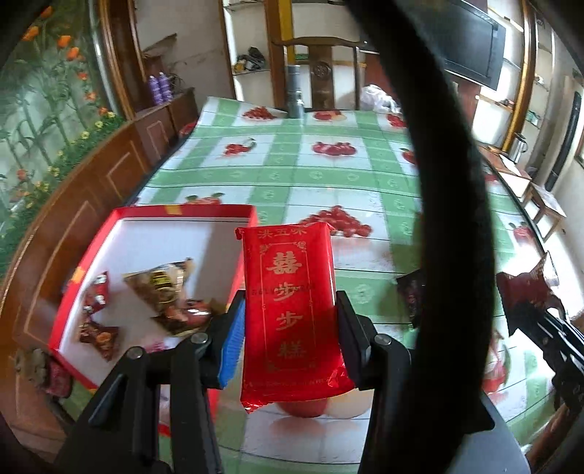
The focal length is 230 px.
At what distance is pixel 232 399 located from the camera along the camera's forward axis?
0.158 m

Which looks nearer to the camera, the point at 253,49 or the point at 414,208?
the point at 414,208

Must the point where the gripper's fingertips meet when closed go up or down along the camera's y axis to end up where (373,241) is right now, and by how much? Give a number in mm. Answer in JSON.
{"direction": "up", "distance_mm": 34}

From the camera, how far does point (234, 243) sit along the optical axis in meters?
0.263

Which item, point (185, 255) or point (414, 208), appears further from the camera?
point (414, 208)

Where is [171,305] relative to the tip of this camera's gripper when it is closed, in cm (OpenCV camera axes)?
(-10.2, 2.1, 4.0)

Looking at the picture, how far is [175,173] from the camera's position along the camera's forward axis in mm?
398

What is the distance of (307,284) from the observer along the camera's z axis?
112 millimetres

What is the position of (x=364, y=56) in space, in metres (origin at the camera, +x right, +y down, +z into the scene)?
(0.496, -1.236, 1.062)

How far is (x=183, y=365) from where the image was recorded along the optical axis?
0.060 metres

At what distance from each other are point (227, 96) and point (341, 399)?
1.746 metres

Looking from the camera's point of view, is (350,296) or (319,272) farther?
(350,296)

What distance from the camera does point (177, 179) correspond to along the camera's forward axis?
0.382m

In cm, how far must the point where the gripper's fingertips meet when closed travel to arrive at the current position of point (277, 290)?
2.3

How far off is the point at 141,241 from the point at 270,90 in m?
1.390

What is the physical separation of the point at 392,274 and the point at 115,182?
1.286m

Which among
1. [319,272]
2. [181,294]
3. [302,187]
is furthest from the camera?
[302,187]

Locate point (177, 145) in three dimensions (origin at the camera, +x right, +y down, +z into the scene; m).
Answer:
(-0.283, -0.242, 0.481)

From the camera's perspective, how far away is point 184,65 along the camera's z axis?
3.721ft

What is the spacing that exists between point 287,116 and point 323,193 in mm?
353

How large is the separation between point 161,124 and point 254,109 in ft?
3.213

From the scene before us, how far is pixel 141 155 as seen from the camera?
1092 millimetres

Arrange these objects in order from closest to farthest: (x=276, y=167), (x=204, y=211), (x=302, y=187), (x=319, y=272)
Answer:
(x=319, y=272) → (x=204, y=211) → (x=302, y=187) → (x=276, y=167)

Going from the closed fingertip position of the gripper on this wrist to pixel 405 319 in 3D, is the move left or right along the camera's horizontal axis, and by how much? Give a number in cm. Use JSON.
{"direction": "right", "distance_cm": 11.6}

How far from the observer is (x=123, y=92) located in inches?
31.31

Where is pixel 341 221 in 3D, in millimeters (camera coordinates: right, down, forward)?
(67, -25, 283)

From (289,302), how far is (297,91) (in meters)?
0.561
